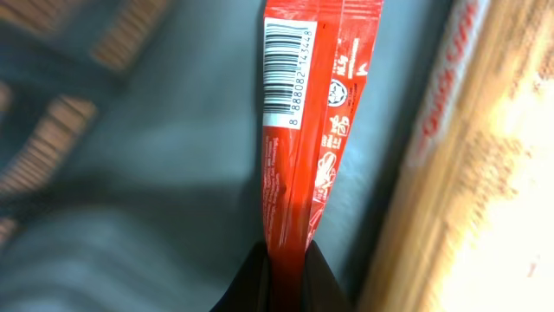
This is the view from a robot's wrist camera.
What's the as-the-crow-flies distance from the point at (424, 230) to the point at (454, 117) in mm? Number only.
32
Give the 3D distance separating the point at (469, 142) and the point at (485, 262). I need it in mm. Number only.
31
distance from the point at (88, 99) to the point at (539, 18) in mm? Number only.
111
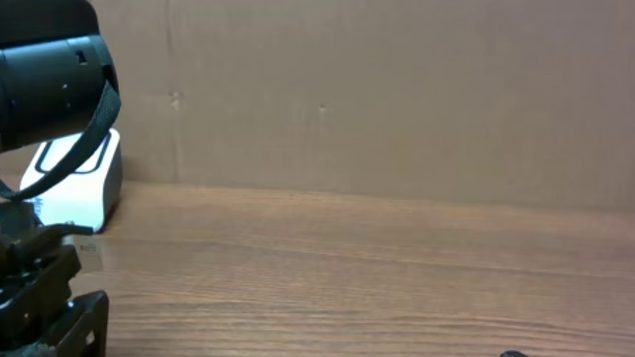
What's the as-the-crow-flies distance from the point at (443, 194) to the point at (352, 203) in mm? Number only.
130
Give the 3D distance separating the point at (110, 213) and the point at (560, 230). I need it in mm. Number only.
550
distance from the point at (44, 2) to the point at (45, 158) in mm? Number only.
351
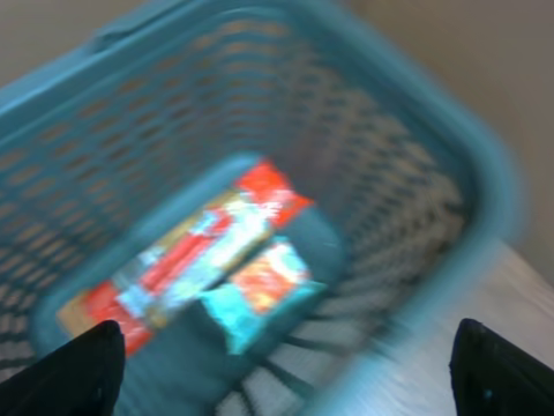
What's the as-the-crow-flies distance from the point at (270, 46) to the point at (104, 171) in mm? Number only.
212
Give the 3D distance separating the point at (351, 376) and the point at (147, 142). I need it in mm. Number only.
305
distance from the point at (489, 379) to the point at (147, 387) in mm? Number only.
428
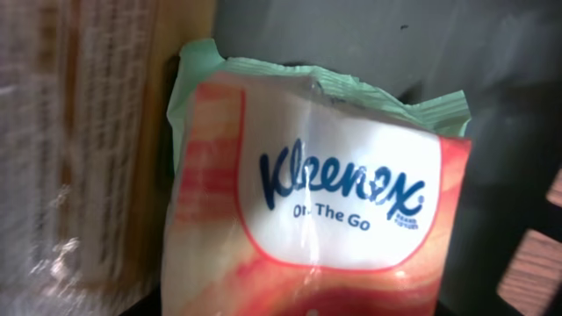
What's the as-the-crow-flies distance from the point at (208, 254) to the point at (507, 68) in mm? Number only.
116
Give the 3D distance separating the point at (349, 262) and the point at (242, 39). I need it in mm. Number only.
72
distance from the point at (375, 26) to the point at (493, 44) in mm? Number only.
43
